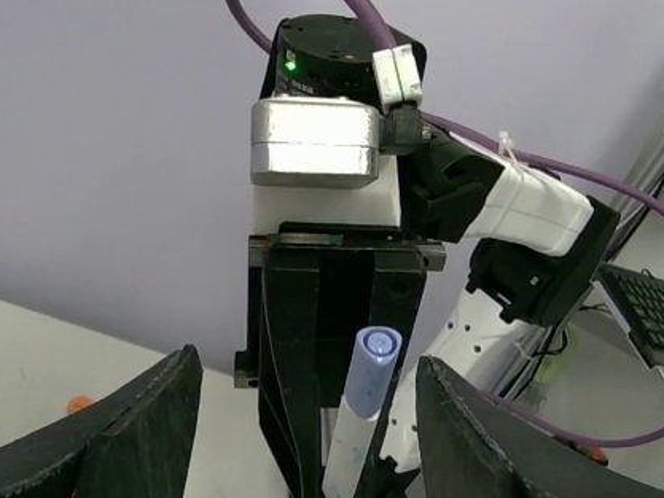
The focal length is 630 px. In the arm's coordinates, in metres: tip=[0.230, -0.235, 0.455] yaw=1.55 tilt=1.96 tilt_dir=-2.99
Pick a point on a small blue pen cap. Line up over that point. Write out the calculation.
Small blue pen cap: pixel (378, 344)
Spot straight below the gripper: below the image
Gap right in the image ≈ 0.019 m
Gap up in the image ≈ 0.019 m
Image right, in the arm's axes = (cos(yaw), sin(yaw)) = (cos(1.55), sin(1.55)) = (0.021, 1.000)
Image up, in the arm's axes = (-sin(yaw), cos(yaw)) = (-1.000, 0.021)
Move = gap right * image right + gap up * image up = 0.019 * (0.021, 1.000) + 0.019 * (-1.000, 0.021) = (-0.019, 0.019) m
Target = tip + move = (0.230, -0.235) + (-0.019, 0.019) = (0.211, -0.216) m
Distance to move = sqrt((-0.019)^2 + 0.019^2) = 0.027 m
Lined up before moving (within 0.02 m)? 0.027 >= 0.02, so no
